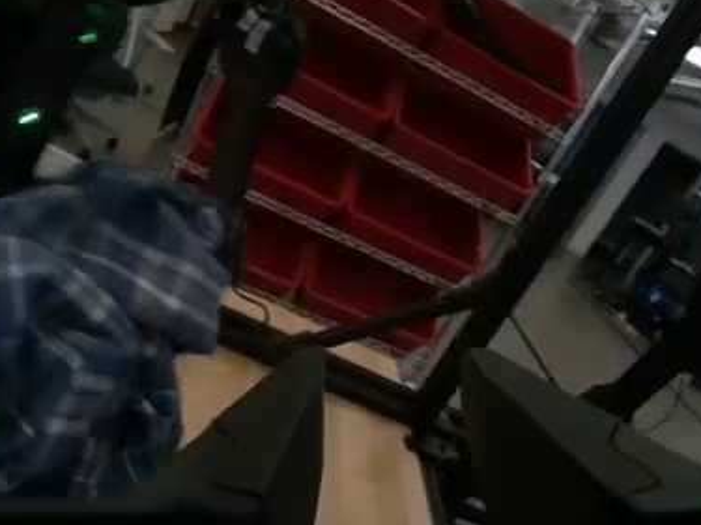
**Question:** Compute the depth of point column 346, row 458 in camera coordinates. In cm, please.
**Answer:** roughly 72.8 cm

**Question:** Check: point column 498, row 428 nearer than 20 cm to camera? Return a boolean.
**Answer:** true

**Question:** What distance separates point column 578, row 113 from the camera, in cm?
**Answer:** roughly 204.6 cm

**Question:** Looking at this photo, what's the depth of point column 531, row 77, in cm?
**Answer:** roughly 200.0 cm

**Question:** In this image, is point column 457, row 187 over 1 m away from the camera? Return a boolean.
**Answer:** true

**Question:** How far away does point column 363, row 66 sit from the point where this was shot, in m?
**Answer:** roughly 2.068 m

